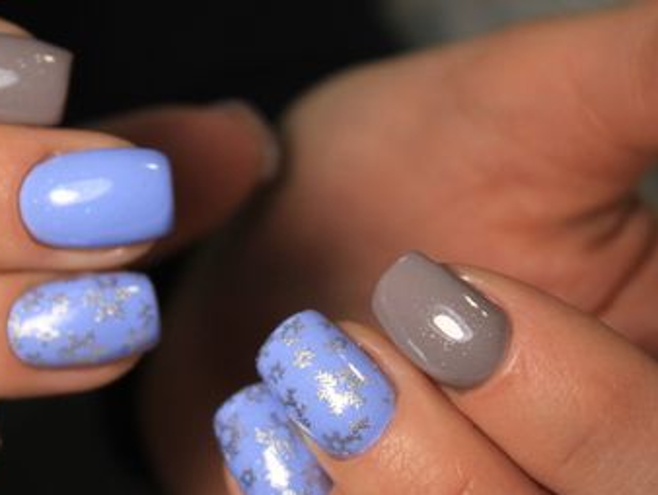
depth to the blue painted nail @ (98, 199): 151 mm
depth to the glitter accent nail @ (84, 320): 153 mm
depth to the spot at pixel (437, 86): 192 mm
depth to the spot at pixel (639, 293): 184 mm
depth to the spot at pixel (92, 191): 151 mm
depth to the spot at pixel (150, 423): 224 mm
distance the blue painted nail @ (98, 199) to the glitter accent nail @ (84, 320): 12 mm
